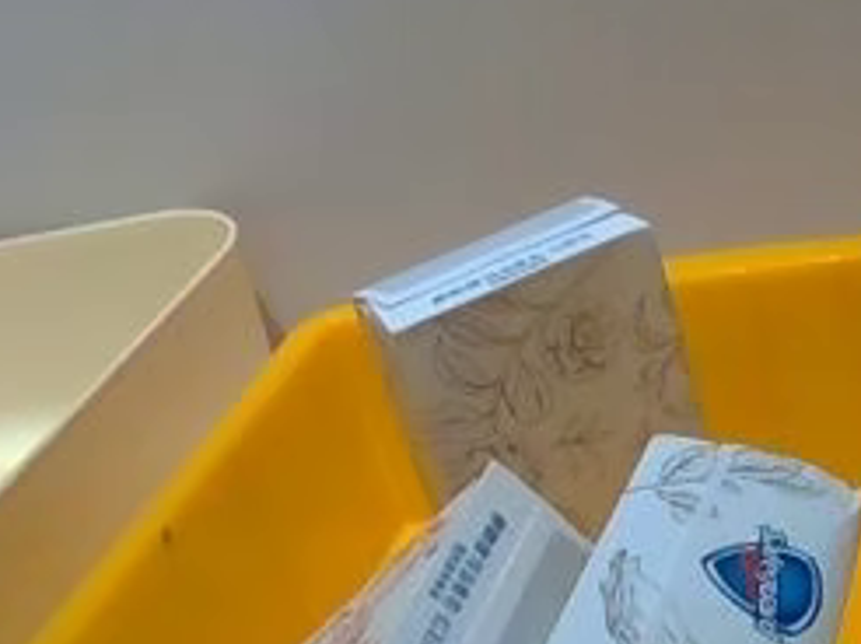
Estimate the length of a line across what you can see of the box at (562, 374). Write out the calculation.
Actual span ≈ 6.2 cm
Endpoints: (410, 433), (678, 331)
Span in pixels = sqrt((678 - 410)^2 + (433 - 331)^2) = 287 px
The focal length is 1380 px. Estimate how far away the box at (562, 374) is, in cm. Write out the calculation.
Depth = focal length * actual span / span in pixels = 1380 * 6.2 / 287 = 29.8 cm
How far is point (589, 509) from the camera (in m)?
0.304
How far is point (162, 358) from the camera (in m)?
0.388
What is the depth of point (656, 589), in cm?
17.4
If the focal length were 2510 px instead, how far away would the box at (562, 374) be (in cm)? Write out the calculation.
Depth = focal length * actual span / span in pixels = 2510 * 6.2 / 287 = 54.2 cm
